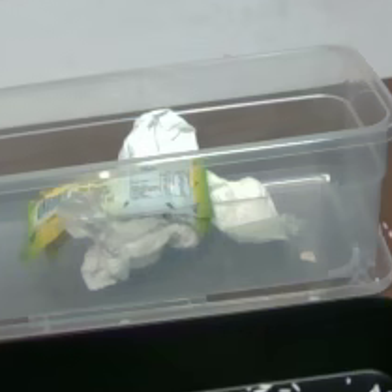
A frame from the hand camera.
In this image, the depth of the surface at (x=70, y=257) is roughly 35.1 cm.
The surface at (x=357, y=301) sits 28.2 cm from the camera.
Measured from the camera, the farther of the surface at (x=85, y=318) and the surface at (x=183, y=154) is the surface at (x=85, y=318).
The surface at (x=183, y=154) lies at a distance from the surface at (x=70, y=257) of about 9.7 cm.
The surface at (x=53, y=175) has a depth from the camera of 31.1 cm.
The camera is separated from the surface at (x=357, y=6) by 57.4 cm.
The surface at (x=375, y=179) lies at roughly 31.8 cm from the camera.
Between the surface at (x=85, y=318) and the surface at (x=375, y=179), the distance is 18.2 cm.
